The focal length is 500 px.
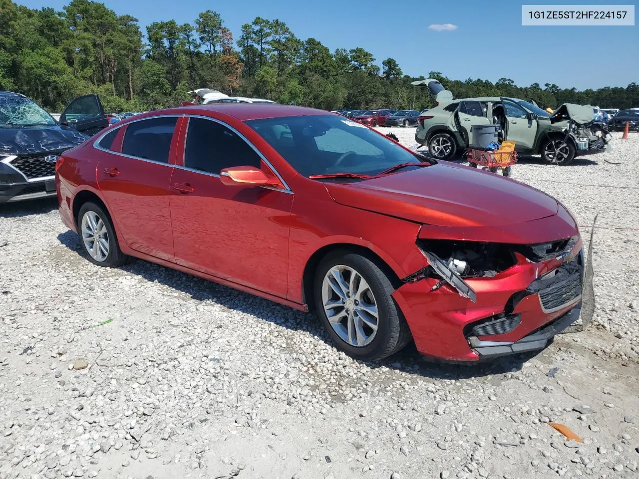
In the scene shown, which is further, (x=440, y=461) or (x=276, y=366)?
(x=276, y=366)

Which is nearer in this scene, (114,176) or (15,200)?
(114,176)

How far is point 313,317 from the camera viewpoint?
13.4ft

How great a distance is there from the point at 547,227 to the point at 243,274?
217 centimetres

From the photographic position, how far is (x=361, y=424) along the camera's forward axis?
2.78 m

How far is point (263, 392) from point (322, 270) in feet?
2.88

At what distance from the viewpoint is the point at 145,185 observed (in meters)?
4.42

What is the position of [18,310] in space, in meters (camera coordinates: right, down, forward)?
(-2.60, 0.61, 4.28)

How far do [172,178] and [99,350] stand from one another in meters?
1.49

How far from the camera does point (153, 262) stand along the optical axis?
4691 millimetres

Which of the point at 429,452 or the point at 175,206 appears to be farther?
the point at 175,206

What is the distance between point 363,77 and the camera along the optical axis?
76688 millimetres

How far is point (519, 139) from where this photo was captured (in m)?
13.2

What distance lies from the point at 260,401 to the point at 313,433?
44cm

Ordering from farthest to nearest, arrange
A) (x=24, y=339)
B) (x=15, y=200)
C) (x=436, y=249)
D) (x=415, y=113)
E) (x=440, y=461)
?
1. (x=415, y=113)
2. (x=15, y=200)
3. (x=24, y=339)
4. (x=436, y=249)
5. (x=440, y=461)

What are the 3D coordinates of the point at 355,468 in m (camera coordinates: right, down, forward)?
(0.18, 1.13, 2.46)

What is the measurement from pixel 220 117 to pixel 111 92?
230 ft

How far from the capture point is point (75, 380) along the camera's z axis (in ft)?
10.6

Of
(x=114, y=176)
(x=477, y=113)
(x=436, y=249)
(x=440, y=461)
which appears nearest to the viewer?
(x=440, y=461)

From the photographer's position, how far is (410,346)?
3.57m

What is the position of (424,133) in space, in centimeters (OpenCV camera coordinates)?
(297, -299, 1402)

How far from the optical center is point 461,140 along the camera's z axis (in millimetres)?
13266

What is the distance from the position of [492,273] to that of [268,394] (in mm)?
1534
